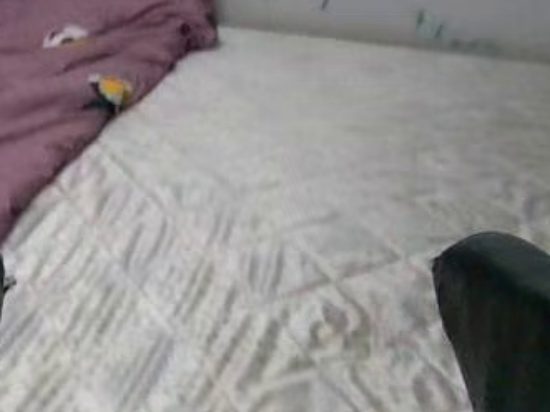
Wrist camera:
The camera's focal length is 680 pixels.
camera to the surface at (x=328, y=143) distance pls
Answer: 96.1cm
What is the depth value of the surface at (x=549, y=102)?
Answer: 114.3cm
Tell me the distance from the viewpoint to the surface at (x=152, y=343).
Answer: 59.6cm
